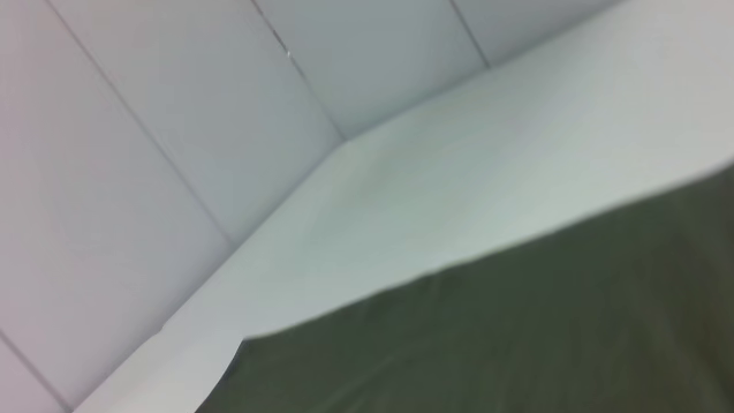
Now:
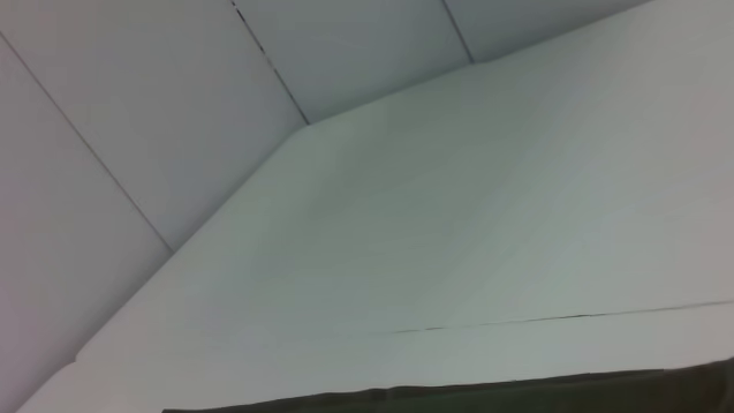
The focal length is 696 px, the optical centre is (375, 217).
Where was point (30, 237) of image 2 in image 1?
[120, 229]
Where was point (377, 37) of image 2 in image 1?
[403, 54]
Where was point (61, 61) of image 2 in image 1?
[140, 86]
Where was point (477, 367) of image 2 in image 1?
[503, 240]
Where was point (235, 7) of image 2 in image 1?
[278, 41]
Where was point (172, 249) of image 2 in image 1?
[235, 245]
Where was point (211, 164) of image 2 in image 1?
[264, 173]
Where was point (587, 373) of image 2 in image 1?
[584, 220]
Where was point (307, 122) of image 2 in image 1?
[344, 139]
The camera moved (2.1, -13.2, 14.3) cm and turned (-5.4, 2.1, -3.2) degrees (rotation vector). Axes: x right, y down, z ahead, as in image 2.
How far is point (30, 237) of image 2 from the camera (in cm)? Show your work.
Match in image 1: (120, 229)
Lens distortion: small
With the camera's turn undone = (120, 229) rotated by (5.4, -2.1, 3.2) degrees = (91, 148)
Shift in y = 148 - 237 = -89 px
Pixels from centre = 148 - 217 = -69 px
Depth = (focal length * move down - pixels from centre * move ahead) / shift = (696 * (-13.2) - (-69) * 14.3) / (-89) = (-9187.2 - (-986.7)) / (-89) = -8200.5 / (-89) = 92.1 cm
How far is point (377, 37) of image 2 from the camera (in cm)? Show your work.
Match in image 1: (403, 54)
Lens distortion: small
With the camera's turn undone = (403, 54) rotated by (5.4, -2.1, 3.2) degrees = (389, -16)
Shift in y = -16 - 37 = -53 px
Pixels from centre = -16 - 217 = -233 px
Depth = (focal length * move down - pixels from centre * move ahead) / shift = (696 * (-13.2) - (-233) * 14.3) / (-53) = (-9187.2 - (-3331.9)) / (-53) = -5855.3 / (-53) = 110.5 cm
